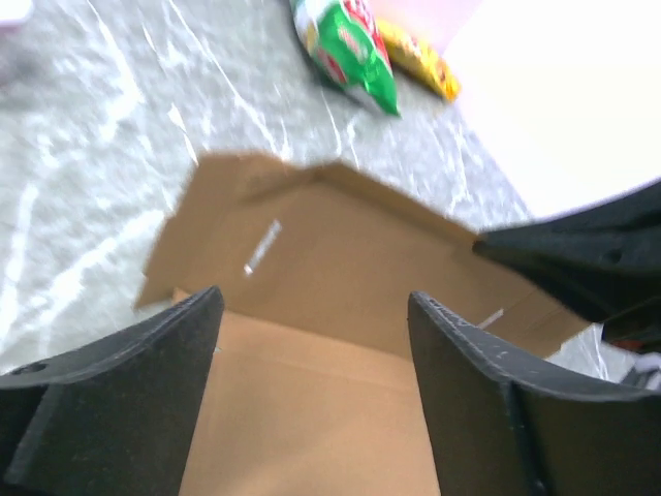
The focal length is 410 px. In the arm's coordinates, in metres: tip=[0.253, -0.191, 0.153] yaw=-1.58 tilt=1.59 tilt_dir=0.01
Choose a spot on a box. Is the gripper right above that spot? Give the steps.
Box: pixel (315, 252)
Spot straight below the gripper: (192, 411)
Offset right in the picture ≈ 0.033 m
Offset up in the picture ≈ 0.081 m
Picture right, in the arm's axes = (cos(yaw), sin(yaw)) = (cos(-1.58), sin(-1.58)) = (-0.009, -1.000)
Picture up, in the arm's axes = (-sin(yaw), cos(yaw)) = (1.000, -0.009)
Move = offset right * picture right + offset up * picture up = 0.033 * (-0.009, -1.000) + 0.081 * (1.000, -0.009) = (0.081, -0.034) m
Goal = tip + move = (0.253, -0.191) + (0.081, -0.034) = (0.334, -0.225) m
Length of the move = sqrt(0.081^2 + (-0.034)^2) = 0.088 m
Lined up (within 0.02 m)? 0.088 >= 0.02, so no
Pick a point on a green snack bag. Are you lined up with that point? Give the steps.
Green snack bag: pixel (338, 31)
Spot straight below the gripper: (192, 411)
Offset right in the picture ≈ 0.037 m
Offset up in the picture ≈ 0.401 m
Picture right, in the arm's axes = (cos(yaw), sin(yaw)) = (cos(-1.58), sin(-1.58)) = (-0.009, -1.000)
Picture up, in the arm's axes = (-sin(yaw), cos(yaw)) = (1.000, -0.009)
Move = offset right * picture right + offset up * picture up = 0.037 * (-0.009, -1.000) + 0.401 * (1.000, -0.009) = (0.401, -0.041) m
Goal = tip + move = (0.253, -0.191) + (0.401, -0.041) = (0.654, -0.232) m
Length of the move = sqrt(0.401^2 + (-0.041)^2) = 0.403 m
Lined up (within 0.02 m)? 0.403 >= 0.02, so no
